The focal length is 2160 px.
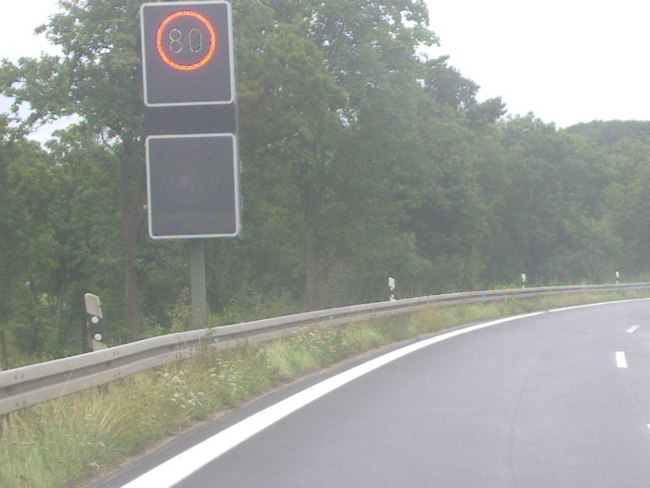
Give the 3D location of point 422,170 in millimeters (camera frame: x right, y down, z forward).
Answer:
(3500, -2606, 77347)

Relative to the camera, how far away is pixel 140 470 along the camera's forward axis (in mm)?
15935

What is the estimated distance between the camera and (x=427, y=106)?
259 feet

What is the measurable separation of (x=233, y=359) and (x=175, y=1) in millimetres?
14964

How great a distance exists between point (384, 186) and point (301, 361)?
39.5 metres

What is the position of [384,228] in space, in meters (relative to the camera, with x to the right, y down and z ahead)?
(1.84, -0.49, 66.14)

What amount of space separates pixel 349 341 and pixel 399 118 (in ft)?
113

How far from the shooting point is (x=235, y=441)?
18551 millimetres

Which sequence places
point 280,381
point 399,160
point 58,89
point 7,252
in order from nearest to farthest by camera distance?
point 280,381 → point 58,89 → point 7,252 → point 399,160

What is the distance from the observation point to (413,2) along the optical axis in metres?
68.1

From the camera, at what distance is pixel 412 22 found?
6732 cm

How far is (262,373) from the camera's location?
960 inches

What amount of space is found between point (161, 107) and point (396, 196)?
98.7 feet

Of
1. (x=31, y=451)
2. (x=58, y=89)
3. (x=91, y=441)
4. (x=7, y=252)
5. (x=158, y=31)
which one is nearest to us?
(x=31, y=451)

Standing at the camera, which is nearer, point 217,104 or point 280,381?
point 280,381

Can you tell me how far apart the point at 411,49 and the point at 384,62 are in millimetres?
2867

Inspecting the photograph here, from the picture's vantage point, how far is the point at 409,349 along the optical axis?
3724 centimetres

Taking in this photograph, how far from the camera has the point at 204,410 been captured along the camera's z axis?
1966 centimetres

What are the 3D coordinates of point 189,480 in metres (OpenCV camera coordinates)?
(-0.96, 1.66, 15.27)

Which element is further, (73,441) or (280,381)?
(280,381)

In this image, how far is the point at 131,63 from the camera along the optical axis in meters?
39.2

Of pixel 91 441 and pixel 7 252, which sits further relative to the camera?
pixel 7 252

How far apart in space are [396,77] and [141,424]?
47.5 metres
